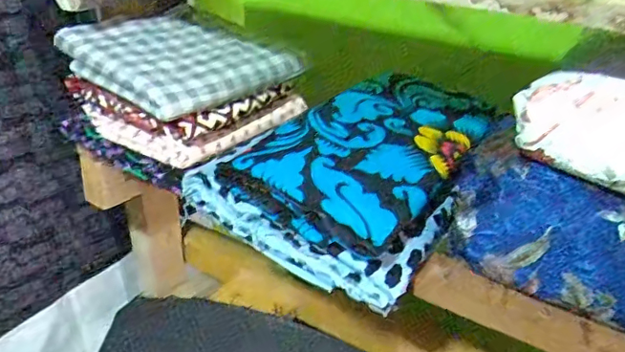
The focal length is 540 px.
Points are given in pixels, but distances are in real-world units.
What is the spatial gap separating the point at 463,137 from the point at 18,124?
1.555 feet

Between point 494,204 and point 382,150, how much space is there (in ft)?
0.341

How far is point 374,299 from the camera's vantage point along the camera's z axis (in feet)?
1.292

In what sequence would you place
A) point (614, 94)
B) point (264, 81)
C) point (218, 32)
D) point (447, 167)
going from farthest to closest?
1. point (218, 32)
2. point (264, 81)
3. point (447, 167)
4. point (614, 94)

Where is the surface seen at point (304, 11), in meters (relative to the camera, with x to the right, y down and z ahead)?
(-0.012, -0.252, 0.825)

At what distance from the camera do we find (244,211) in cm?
43.2

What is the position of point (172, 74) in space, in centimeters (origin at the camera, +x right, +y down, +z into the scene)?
(-12.6, -9.1, 48.3)

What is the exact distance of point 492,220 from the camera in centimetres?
38.9

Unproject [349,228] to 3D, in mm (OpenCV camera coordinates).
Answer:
(26, 37, 379)

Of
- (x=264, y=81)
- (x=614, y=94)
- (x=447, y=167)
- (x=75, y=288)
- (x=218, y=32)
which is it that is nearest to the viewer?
(x=614, y=94)

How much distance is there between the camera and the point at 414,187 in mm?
421

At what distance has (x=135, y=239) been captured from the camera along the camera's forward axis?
2.361 ft

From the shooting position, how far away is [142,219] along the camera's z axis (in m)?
0.698

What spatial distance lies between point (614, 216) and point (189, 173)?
0.320m

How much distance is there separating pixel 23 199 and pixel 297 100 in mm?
340

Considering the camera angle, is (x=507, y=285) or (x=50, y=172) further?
(x=50, y=172)

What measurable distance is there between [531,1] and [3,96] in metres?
0.523

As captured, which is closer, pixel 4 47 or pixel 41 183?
pixel 4 47

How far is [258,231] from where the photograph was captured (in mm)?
429

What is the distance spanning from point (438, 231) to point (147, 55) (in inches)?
12.16

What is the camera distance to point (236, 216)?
43.6 cm

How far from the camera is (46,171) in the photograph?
64.1 cm

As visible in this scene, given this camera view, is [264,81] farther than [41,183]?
No
